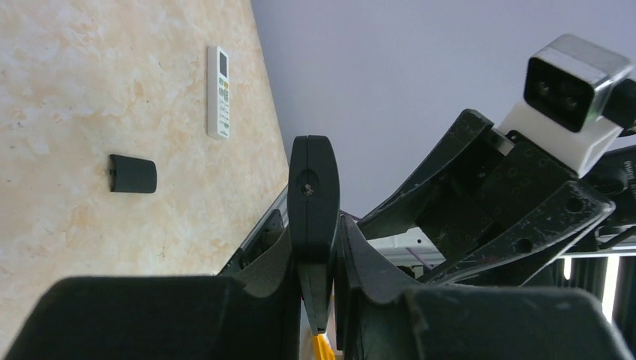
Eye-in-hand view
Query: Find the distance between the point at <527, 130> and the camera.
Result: Somewhere near 21.3 centimeters.
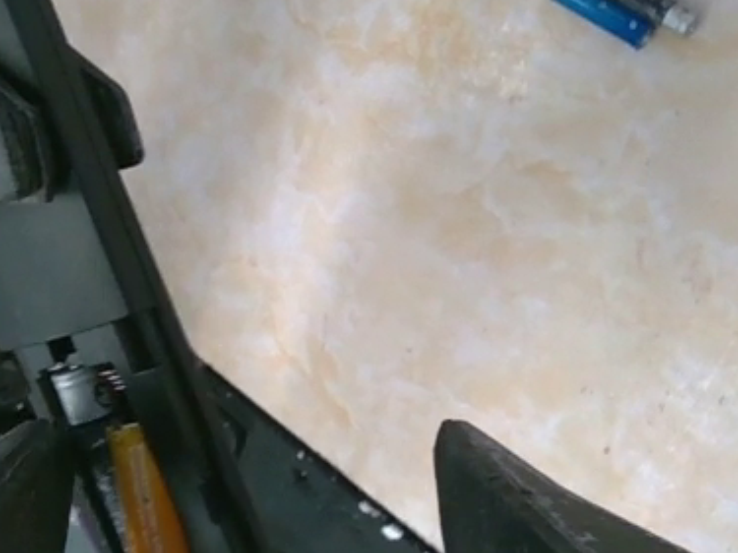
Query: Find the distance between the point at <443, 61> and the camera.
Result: Somewhere near 38.4 centimeters.
